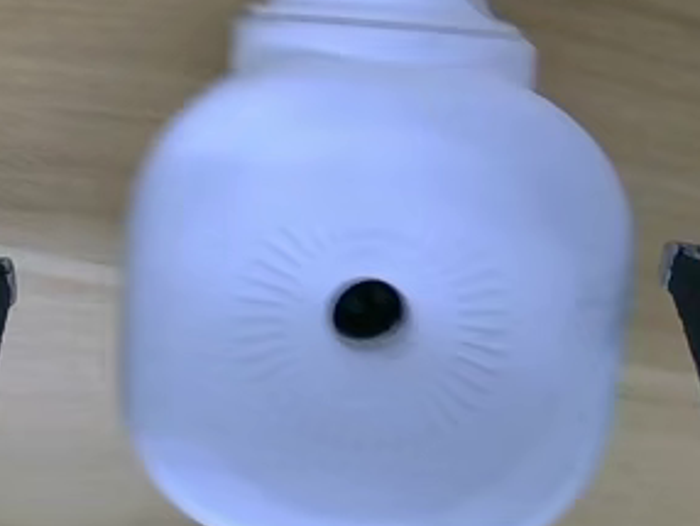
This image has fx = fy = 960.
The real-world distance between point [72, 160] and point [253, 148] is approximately 5.6 centimetres.
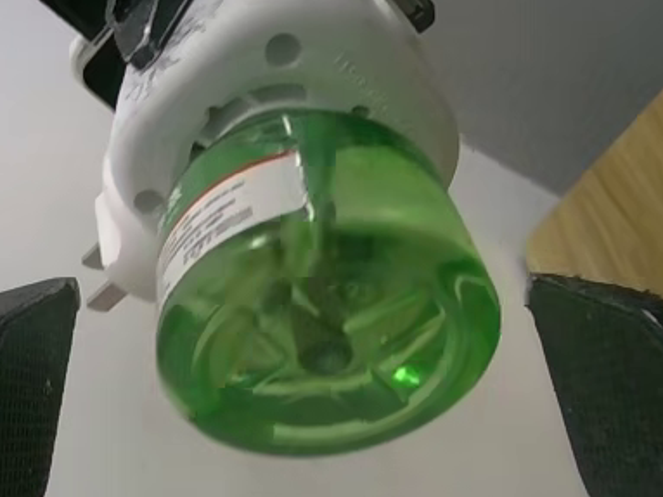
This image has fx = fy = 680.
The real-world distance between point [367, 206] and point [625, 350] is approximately 3.6 centimetres.
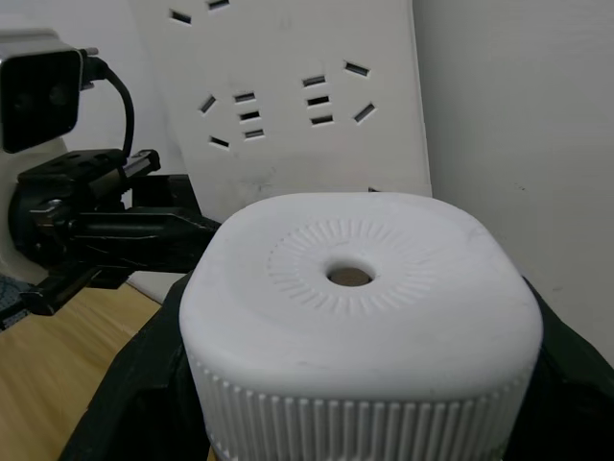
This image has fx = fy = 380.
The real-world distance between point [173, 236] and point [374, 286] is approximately 9.0 centimetres.
